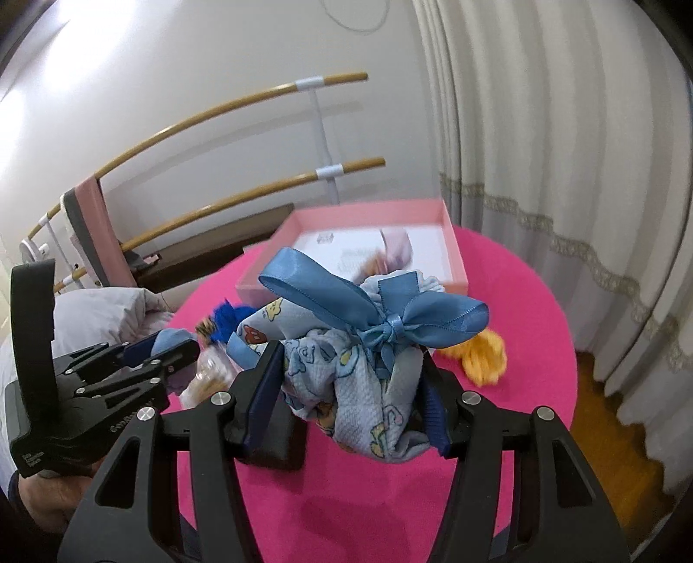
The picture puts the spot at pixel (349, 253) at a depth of 0.426 m.
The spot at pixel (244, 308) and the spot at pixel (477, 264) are 0.313 m apart.
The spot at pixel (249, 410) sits 0.070 m from the camera.
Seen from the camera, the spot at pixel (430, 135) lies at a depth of 1.524 m.
